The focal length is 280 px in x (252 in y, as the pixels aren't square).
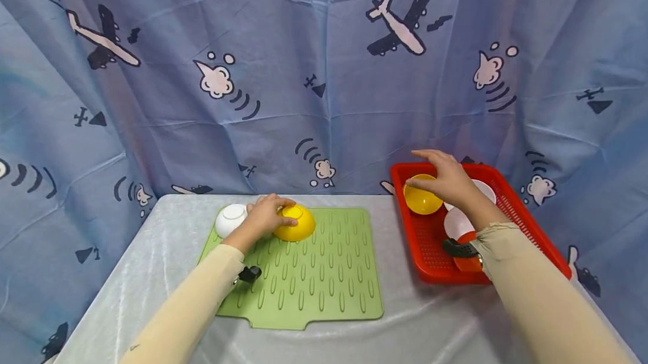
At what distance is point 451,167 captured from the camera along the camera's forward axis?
0.528 m

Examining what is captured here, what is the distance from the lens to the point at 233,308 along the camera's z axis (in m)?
0.554

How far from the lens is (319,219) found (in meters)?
0.733

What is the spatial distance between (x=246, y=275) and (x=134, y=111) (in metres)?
0.527

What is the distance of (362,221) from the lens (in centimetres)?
73.1

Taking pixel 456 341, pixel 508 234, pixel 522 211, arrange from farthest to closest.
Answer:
pixel 522 211 → pixel 456 341 → pixel 508 234

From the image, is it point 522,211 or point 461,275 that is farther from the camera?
point 522,211

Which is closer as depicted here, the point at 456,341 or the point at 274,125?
the point at 456,341

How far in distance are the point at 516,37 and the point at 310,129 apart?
471 millimetres

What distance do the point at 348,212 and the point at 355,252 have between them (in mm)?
124

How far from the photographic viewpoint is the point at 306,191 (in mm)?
806

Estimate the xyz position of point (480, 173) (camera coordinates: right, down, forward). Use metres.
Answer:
(0.405, -0.024, 0.756)

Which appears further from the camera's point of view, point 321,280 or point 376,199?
point 376,199

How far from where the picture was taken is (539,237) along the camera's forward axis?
0.588 meters

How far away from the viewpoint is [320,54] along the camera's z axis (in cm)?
57.0

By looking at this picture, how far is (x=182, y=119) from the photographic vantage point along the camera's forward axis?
660 mm

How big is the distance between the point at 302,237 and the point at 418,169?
1.159 feet

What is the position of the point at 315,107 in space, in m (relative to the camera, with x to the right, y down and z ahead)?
(-0.021, -0.194, 0.654)

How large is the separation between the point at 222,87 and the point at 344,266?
52.1 cm

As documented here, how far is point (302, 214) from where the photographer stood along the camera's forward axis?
2.254 feet

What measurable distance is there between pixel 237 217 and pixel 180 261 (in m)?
0.171

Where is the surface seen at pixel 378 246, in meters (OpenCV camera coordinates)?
(0.128, 0.170, 0.680)

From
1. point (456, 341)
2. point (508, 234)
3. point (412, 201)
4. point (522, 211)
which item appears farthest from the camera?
point (412, 201)
